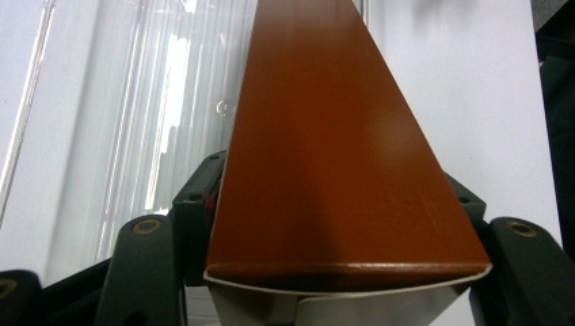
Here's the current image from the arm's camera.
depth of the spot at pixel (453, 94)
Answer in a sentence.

The spot at pixel (453, 94) sits about 21.6 centimetres away.

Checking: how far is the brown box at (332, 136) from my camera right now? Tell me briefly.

Somewhere near 8.5 centimetres.

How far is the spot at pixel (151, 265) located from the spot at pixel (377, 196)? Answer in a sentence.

My estimate is 5.3 centimetres.

